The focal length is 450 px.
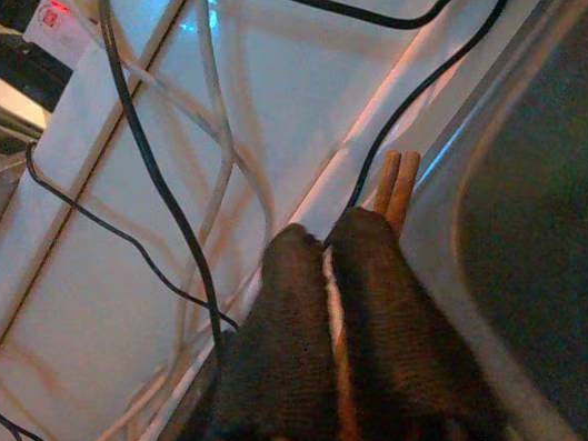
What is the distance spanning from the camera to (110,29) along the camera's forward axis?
0.286m

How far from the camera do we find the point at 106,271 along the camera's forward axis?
374mm

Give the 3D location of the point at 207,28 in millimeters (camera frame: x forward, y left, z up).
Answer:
(296, 57, 127)

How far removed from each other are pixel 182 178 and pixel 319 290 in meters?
0.297

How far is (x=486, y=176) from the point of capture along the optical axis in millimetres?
269

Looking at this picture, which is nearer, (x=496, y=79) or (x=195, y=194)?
(x=496, y=79)

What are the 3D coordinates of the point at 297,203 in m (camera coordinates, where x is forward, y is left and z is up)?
(0.378, -0.003, 0.013)

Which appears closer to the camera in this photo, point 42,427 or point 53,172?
point 53,172

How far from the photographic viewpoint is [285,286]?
7.3 centimetres

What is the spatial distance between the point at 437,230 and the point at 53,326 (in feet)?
1.088

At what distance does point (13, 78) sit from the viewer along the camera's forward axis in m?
0.371

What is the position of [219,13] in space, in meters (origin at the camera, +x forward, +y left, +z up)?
(0.318, 0.053, 0.147)

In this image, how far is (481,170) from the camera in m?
0.269

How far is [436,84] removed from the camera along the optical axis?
33.8 centimetres

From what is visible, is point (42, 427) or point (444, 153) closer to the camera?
point (444, 153)

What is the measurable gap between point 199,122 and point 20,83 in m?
0.169

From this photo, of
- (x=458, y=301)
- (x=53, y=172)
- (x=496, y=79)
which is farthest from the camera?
(x=53, y=172)

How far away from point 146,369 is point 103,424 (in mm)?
79

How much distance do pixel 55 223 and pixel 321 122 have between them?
8.75 inches

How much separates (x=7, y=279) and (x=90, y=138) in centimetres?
13.9

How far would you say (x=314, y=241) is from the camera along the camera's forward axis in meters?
0.089

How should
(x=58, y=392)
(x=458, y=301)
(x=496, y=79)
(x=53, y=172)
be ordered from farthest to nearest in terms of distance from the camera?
(x=58, y=392)
(x=53, y=172)
(x=496, y=79)
(x=458, y=301)

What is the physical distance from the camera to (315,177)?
37.2 centimetres
